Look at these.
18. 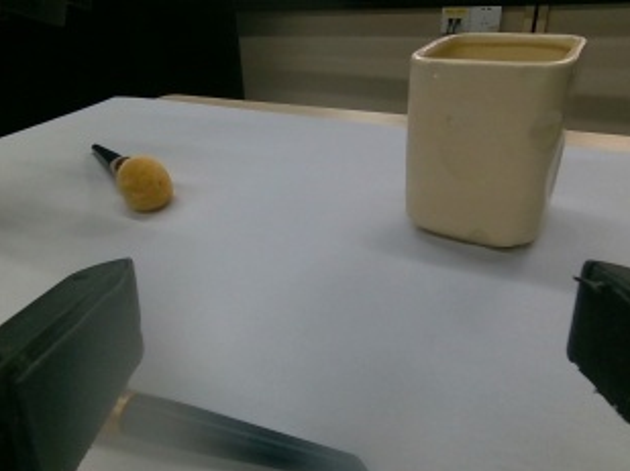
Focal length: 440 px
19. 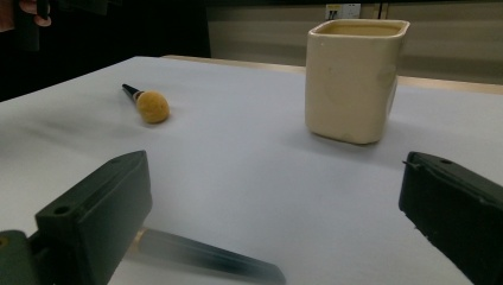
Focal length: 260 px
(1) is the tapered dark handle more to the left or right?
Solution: left
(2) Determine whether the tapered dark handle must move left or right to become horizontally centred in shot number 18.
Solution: right
